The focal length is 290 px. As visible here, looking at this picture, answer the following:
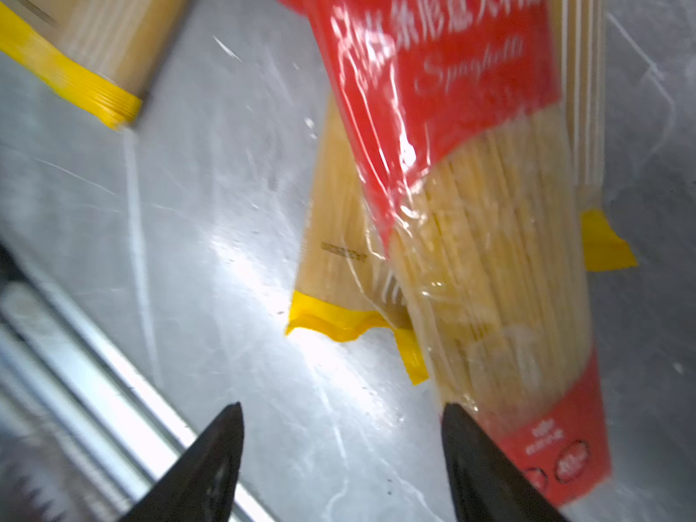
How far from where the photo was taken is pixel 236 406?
9.5cm

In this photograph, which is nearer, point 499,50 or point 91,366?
point 499,50

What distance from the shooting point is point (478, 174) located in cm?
9.7

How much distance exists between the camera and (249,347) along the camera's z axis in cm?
17.8

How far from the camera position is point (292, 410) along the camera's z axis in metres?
0.180

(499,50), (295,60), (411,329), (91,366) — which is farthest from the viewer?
(91,366)

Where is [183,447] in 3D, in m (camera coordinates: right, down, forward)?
(-0.105, 0.111, 0.186)

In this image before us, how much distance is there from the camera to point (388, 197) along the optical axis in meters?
0.102

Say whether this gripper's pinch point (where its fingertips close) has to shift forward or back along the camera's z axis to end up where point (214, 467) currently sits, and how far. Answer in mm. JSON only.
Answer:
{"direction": "back", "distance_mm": 21}

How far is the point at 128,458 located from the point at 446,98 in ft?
0.850

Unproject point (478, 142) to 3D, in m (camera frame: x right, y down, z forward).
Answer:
(0.042, -0.036, 0.095)

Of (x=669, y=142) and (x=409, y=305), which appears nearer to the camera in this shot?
(x=409, y=305)

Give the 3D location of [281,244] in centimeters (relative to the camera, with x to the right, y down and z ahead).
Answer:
(-3.8, -0.9, 17.0)

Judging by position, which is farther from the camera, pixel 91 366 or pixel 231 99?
pixel 91 366

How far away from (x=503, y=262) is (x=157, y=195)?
0.186m

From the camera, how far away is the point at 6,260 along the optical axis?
180 millimetres

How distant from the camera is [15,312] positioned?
0.601 ft

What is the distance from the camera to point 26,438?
0.188 metres

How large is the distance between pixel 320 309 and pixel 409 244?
0.065 meters

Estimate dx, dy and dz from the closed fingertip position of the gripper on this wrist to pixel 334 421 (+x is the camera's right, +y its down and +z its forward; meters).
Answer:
(-0.005, 0.043, 0.084)

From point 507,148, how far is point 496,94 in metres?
0.016

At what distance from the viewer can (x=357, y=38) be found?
9.0 cm

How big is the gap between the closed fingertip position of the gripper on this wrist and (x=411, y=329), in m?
0.057

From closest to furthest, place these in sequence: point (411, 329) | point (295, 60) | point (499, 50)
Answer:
point (499, 50) < point (411, 329) < point (295, 60)

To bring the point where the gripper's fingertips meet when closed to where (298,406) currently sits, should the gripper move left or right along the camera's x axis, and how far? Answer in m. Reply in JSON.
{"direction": "left", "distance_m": 0.027}

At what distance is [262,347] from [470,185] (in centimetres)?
14.2

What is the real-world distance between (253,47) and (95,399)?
0.225m
